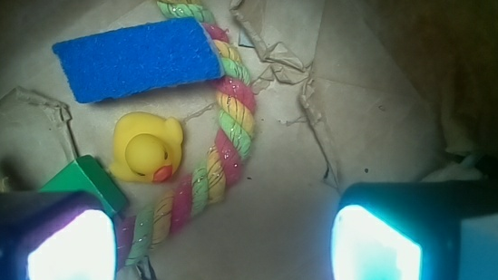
If a horizontal line swept down the image from its top edge, which would it touch first, the blue sponge rectangle or the green block at [83, 174]?
the blue sponge rectangle
To centre the yellow duck in the photo, should the yellow duck be slid right or left, as seen from the camera?
right
If someone blew on the green block at [83, 174] from the side facing the middle of the photo, which way would it drift in the image, right or left?
left
